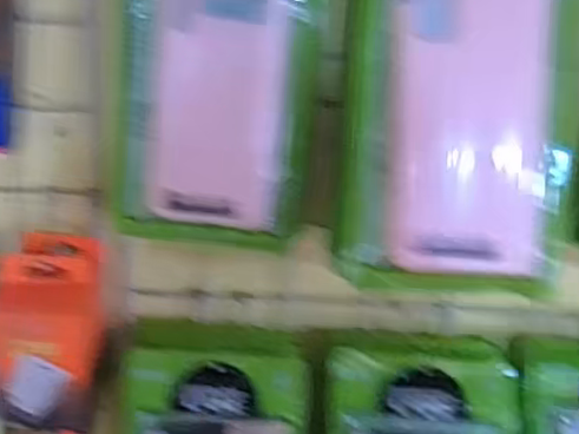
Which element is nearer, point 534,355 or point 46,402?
point 46,402

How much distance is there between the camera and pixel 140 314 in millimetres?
546

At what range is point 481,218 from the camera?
0.414 metres

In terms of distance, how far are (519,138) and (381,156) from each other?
71 millimetres

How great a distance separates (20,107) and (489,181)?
0.954ft

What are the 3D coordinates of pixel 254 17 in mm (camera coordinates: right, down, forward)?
(-20, -112, 444)

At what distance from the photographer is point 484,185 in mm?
414

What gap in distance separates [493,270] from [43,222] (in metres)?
0.294

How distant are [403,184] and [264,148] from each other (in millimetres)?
88

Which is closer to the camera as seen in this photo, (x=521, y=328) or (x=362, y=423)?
(x=362, y=423)

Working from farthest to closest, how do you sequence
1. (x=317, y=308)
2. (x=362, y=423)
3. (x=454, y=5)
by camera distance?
(x=317, y=308)
(x=362, y=423)
(x=454, y=5)

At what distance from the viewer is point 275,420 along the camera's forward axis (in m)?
0.512

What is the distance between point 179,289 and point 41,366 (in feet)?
0.370

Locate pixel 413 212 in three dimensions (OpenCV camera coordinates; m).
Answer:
(0.065, -0.002, 0.418)

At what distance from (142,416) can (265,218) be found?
0.151 metres

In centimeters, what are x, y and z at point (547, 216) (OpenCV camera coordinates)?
(13.2, 0.0, 41.0)

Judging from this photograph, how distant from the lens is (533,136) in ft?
1.349

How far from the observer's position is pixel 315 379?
1.709 feet

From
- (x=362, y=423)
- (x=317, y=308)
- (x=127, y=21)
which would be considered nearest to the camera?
(x=127, y=21)

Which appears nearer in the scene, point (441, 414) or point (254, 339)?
point (441, 414)

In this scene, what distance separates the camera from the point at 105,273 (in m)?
0.538

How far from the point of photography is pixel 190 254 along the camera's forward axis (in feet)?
1.778

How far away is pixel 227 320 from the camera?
56.3cm
